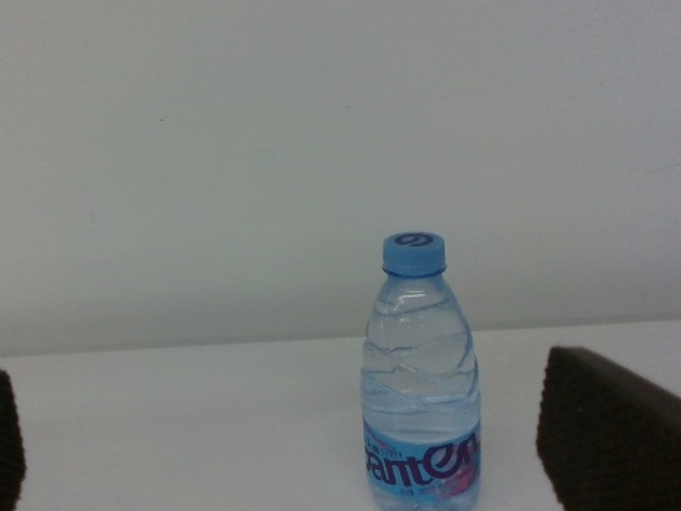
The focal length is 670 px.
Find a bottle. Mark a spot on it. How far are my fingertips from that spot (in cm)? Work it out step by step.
Where the fingertips would meet: pixel (288, 428), depth ≈ 11.9 cm
Bottle: pixel (420, 365), depth ≈ 34.1 cm
Ahead = object depth − fingertip depth = 34.1 − 11.9 = 22.2 cm
Right of the fingertips ≈ 8.1 cm
Down from the fingertips ≈ 2.8 cm
Straight-line distance = √(ahead² + right² + down²) = √(22.2² + 8.1² + 2.8²) = 23.8 cm
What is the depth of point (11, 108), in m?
0.601
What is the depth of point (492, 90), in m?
0.575
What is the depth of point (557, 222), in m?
0.611
